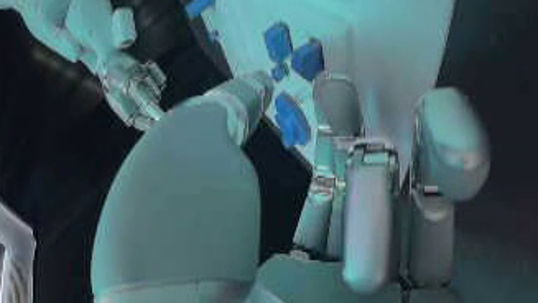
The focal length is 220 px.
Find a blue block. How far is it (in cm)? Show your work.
Pixel: (308, 61)
Edge pixels: (297, 72), (321, 47)
Size in the image = sqrt((321 - 297)^2 + (72 - 47)^2) = 35 px
Real size: about 2.3 cm
Distance = focal length * real size / size in the image = 220 * 2.3 / 35 = 14.5 cm
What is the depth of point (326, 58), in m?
0.155
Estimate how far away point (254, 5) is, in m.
0.203
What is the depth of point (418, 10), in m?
0.089
